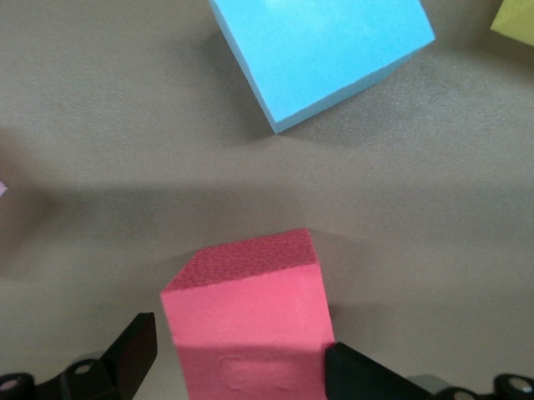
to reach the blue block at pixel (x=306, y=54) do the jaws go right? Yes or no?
Yes.
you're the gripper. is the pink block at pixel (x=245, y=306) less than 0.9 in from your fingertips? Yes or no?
No.
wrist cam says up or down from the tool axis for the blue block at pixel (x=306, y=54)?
up
